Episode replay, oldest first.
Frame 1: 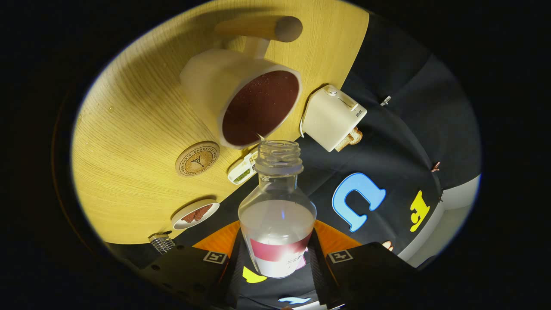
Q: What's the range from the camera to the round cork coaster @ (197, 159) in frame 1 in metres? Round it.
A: 0.23m, roughly.
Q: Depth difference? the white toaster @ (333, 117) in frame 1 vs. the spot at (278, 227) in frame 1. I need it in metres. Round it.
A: Around 0.28m deeper.
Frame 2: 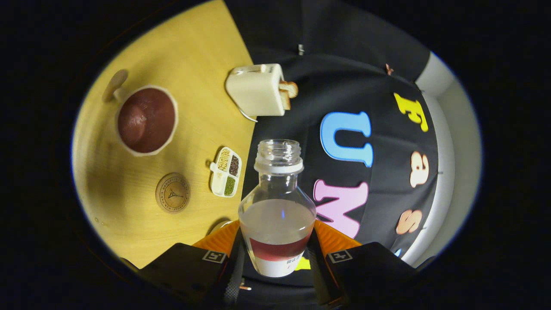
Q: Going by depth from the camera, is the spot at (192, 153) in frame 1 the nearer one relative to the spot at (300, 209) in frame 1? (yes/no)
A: no
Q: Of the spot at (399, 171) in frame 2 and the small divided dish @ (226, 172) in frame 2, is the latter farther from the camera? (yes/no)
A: no
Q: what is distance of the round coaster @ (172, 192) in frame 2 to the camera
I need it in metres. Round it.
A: 0.23m from the camera.
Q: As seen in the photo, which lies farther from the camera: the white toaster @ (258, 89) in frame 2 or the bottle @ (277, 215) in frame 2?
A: The white toaster is further away.
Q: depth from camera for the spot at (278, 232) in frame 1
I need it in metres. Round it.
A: Maybe 0.08m.
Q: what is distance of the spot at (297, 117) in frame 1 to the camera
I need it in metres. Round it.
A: Its depth is about 0.48m.
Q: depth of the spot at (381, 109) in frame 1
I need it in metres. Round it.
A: 0.79m from the camera.
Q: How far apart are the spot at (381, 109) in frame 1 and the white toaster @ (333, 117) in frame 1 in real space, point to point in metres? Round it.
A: approx 0.81m
